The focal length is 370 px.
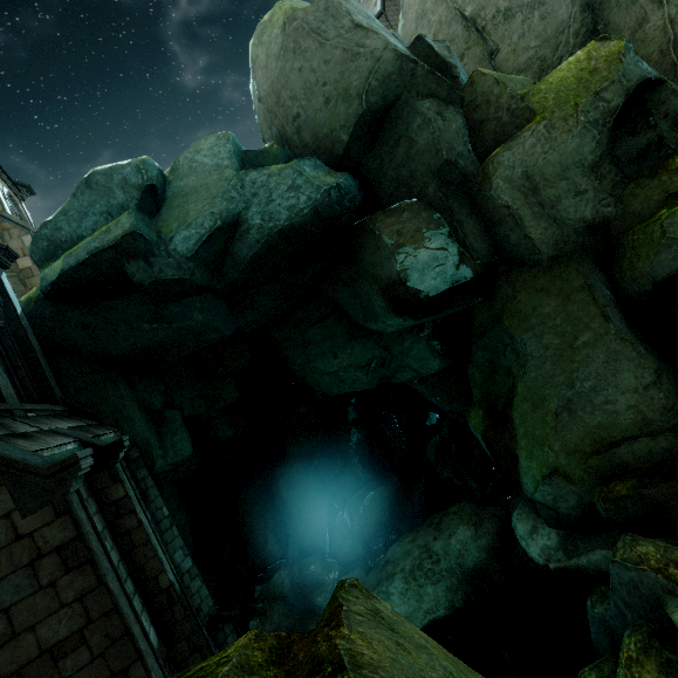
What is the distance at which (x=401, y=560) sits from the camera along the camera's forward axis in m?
13.7

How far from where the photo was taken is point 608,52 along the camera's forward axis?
8188 millimetres

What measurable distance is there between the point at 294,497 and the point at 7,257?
16.9 m

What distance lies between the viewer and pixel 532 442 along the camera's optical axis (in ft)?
29.3

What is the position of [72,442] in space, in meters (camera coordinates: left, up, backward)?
(5.30, -2.03, -7.28)

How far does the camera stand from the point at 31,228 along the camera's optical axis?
46.9 feet

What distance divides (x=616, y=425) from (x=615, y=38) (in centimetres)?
837

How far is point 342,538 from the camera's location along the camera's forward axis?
2191cm

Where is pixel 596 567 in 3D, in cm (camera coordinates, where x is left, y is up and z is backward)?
(-529, -469, -806)

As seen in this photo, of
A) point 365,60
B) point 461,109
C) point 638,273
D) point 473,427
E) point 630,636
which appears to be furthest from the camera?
point 473,427

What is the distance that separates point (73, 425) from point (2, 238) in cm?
1049

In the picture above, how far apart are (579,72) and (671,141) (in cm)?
255

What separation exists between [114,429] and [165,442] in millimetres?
1806

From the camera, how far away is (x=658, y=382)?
24.7ft

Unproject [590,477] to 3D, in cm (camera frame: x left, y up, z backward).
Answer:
(-521, -285, -806)

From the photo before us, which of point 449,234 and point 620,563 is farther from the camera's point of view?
point 449,234

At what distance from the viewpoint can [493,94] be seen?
954cm

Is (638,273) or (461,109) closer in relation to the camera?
(638,273)

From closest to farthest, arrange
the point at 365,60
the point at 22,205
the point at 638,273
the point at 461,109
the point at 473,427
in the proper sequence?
the point at 638,273
the point at 365,60
the point at 461,109
the point at 473,427
the point at 22,205

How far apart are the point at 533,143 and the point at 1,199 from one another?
18657 millimetres

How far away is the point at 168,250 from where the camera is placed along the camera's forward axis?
370 inches

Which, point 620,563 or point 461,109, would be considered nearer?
point 620,563

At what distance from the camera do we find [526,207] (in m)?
8.84
